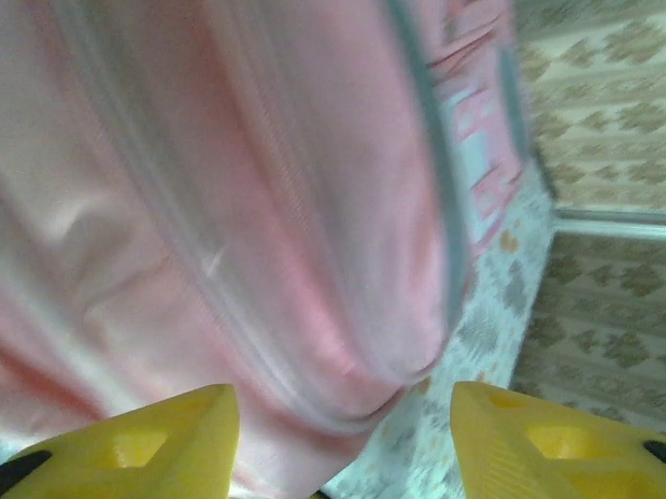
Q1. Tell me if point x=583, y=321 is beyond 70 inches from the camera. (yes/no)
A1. No.

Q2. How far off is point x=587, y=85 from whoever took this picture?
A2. 23.9 inches.

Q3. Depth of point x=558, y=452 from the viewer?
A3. 2.9 inches.

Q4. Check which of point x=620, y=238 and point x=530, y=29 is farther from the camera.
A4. Point x=620, y=238.

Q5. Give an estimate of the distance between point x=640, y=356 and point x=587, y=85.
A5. 18.9 inches.

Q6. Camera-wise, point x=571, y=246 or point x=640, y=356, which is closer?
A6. Point x=640, y=356.

